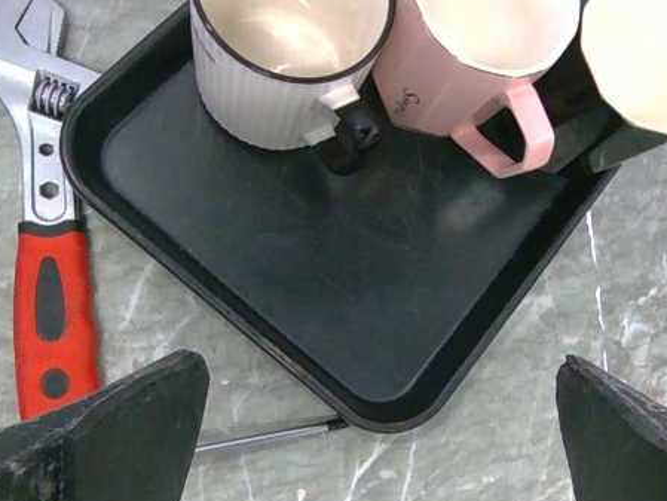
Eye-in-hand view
[request] Where along the depth axis is the point at 77,244, counting from the camera?
[reply] 332 mm.
[request] how far is it the point at 77,244 to the point at 638,304
[reply] 329 mm.
[request] checking depth order, the point at 547,49 or the point at 116,231 nearer the camera?
[reply] The point at 547,49.
